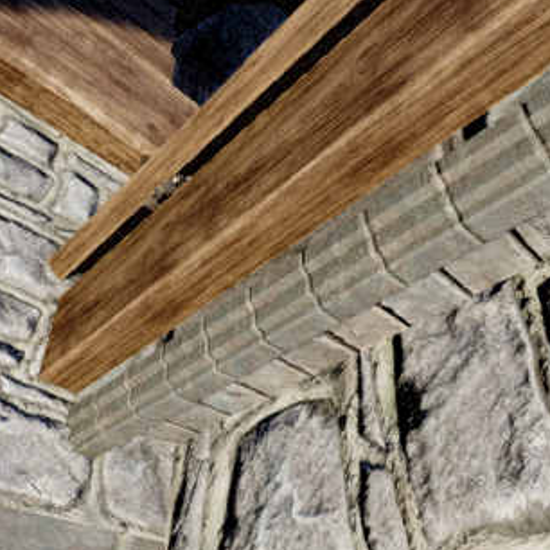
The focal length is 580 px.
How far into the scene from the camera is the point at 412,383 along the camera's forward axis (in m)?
1.48

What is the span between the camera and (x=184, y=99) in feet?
9.96

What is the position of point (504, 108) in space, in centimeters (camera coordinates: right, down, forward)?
(44, -32, 112)

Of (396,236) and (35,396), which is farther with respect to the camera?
(35,396)

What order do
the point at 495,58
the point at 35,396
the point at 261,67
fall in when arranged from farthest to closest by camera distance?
1. the point at 35,396
2. the point at 261,67
3. the point at 495,58

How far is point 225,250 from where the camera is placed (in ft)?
4.74

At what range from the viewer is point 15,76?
2.37m

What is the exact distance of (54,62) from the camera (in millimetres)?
2450

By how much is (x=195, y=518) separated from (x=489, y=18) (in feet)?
5.41

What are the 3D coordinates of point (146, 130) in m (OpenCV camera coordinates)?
(-0.59, -0.66, 2.68)

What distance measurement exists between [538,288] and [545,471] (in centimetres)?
42

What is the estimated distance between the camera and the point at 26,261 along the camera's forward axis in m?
2.12

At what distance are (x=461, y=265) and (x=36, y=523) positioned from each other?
1.42 meters

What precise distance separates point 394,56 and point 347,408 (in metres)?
0.92

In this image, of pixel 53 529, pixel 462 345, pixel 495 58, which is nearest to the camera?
pixel 495 58

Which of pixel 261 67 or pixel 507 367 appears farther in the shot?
pixel 261 67

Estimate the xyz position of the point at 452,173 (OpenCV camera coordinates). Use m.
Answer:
(0.34, -0.19, 1.11)

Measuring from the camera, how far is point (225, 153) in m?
1.61

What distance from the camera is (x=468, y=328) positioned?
1.43 meters

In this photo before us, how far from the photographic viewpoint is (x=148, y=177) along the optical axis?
183 cm

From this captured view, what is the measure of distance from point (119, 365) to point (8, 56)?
134 centimetres

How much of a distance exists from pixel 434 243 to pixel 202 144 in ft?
2.77

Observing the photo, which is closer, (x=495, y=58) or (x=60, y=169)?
(x=495, y=58)
